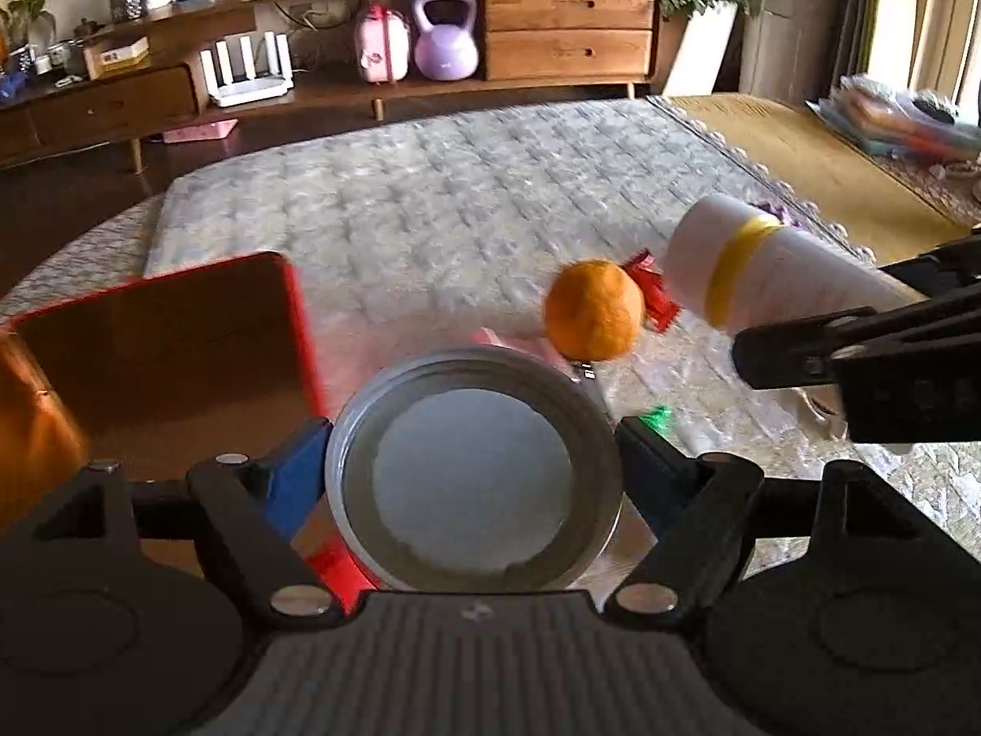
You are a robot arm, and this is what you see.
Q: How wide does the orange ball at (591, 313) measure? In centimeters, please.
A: Around 5.2 centimeters, I'd say.
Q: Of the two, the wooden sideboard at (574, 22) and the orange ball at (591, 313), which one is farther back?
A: Farther: the wooden sideboard
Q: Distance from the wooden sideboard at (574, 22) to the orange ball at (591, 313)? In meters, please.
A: Approximately 1.479 meters.
